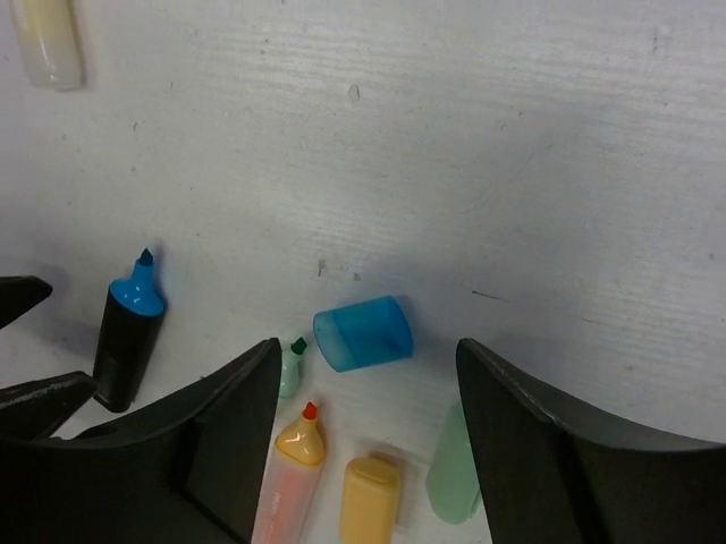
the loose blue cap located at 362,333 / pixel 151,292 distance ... 10.4 cm
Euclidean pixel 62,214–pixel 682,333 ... 26.5 cm
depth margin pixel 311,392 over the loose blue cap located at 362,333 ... 3.5 cm
